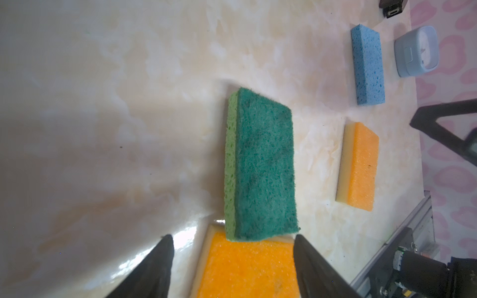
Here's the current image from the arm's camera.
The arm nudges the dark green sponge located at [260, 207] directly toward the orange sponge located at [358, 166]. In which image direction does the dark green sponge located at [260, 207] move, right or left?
Right
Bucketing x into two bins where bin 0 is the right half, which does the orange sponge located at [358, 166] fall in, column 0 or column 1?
Column 0
